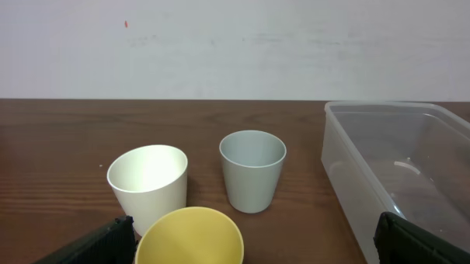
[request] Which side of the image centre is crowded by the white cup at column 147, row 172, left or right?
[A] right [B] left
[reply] [B]
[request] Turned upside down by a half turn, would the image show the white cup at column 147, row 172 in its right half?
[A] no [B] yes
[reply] [B]
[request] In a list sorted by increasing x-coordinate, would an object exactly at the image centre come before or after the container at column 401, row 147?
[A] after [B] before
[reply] [B]
